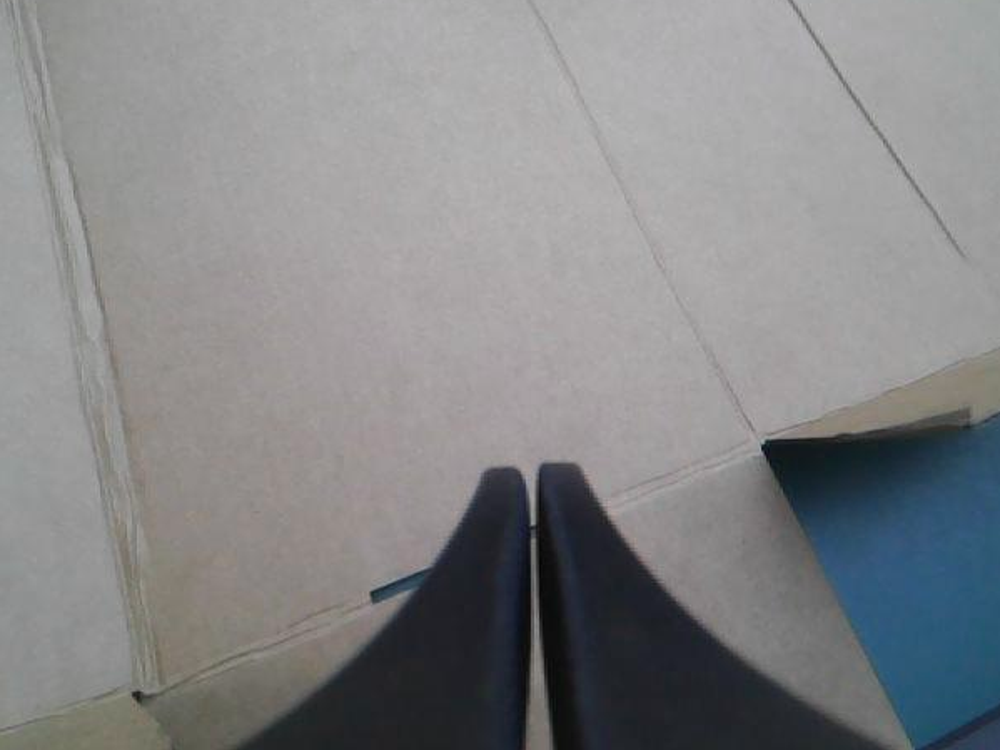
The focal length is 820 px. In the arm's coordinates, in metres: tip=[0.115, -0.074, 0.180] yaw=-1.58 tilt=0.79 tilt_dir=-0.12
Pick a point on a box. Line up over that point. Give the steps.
Box: pixel (414, 202)
Spot straight below the gripper: (488, 603)
Gap right in the picture ≈ -0.023 m
Gap up in the picture ≈ 0.125 m
Picture right, in the arm's axes = (cos(yaw), sin(yaw)) = (cos(-1.58), sin(-1.58)) = (-0.009, -1.000)
Picture up, in the arm's axes = (-sin(yaw), cos(yaw)) = (1.000, -0.009)
Move = gap right × picture right + gap up × picture up = -0.023 × (-0.009, -1.000) + 0.125 × (1.000, -0.009) = (0.125, 0.022) m
Goal = tip + move = (0.115, -0.074) + (0.125, 0.022) = (0.240, -0.052) m
Distance to move = √(0.125² + 0.022²) = 0.127 m
Already lined up (within 0.02 m)? 0.127 ≥ 0.02, so no
